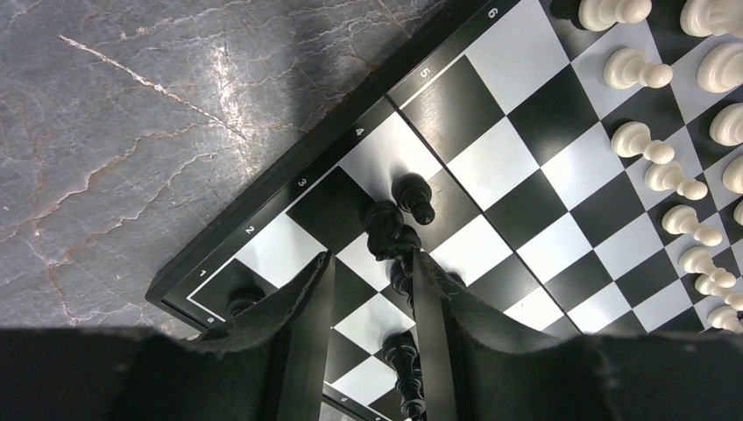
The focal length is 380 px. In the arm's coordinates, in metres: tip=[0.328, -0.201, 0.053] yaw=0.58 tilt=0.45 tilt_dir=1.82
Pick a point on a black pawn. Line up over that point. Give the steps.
Black pawn: pixel (411, 189)
Spot straight below the gripper: (370, 250)
Gap right in the image ~ 0.019 m
Gap up in the image ~ 0.021 m
Image right, in the arm's axes = (cos(yaw), sin(yaw)) = (cos(0.58), sin(0.58)) = (0.836, 0.548)
Image up, in the arm's axes = (-sin(yaw), cos(yaw)) = (-0.548, 0.836)
Move = gap right * image right + gap up * image up = 0.019 * (0.836, 0.548) + 0.021 * (-0.548, 0.836) = (0.004, 0.028) m
Target = tip + move = (0.328, -0.201) + (0.004, 0.028) = (0.332, -0.173) m
Distance to move = sqrt(0.004**2 + 0.028**2) = 0.028 m
Lined up before the move (within 0.02 m)? 0.028 >= 0.02, so no
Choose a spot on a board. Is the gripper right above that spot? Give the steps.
Board: pixel (498, 116)
Spot straight below the gripper: (370, 250)
Gap right in the image ~ 0.056 m
Gap up in the image ~ 0.048 m
Image right, in the arm's axes = (cos(yaw), sin(yaw)) = (cos(0.58), sin(0.58)) = (0.836, 0.548)
Image up, in the arm's axes = (-sin(yaw), cos(yaw)) = (-0.548, 0.836)
Move = gap right * image right + gap up * image up = 0.056 * (0.836, 0.548) + 0.048 * (-0.548, 0.836) = (0.021, 0.071) m
Target = tip + move = (0.328, -0.201) + (0.021, 0.071) = (0.349, -0.130) m
Distance to move = sqrt(0.021**2 + 0.071**2) = 0.074 m
Lined up (within 0.02 m)? 0.074 >= 0.02, so no
